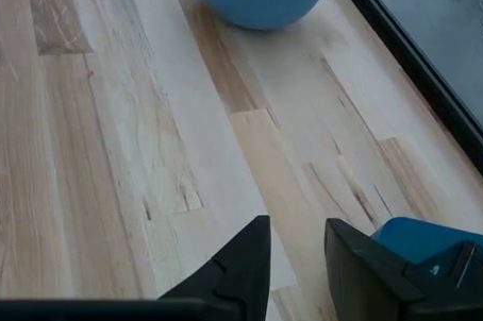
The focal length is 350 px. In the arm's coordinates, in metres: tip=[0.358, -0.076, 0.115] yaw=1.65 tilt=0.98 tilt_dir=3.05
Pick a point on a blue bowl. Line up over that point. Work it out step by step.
Blue bowl: at (261, 4)
Where the gripper would land: (231, 318)
Error right in the image ≈ 0.000 m
Error up in the image ≈ 0.251 m
Image right, in the arm's axes = (cos(yaw), sin(yaw)) = (cos(1.65), sin(1.65)) = (-0.079, 0.997)
Image up, in the arm's axes = (-sin(yaw), cos(yaw)) = (-0.997, -0.079)
Move = error right × image right + error up × image up = 0.000 × (-0.079, 0.997) + 0.251 × (-0.997, -0.079) = (-0.250, -0.020) m
Goal = tip + move = (0.358, -0.076) + (-0.250, -0.020) = (0.108, -0.096) m
Length of the move = √((-0.250)² + (-0.020)²) = 0.251 m
Lined up before the move (within 0.02 m)? 0.251 ≥ 0.02, so no
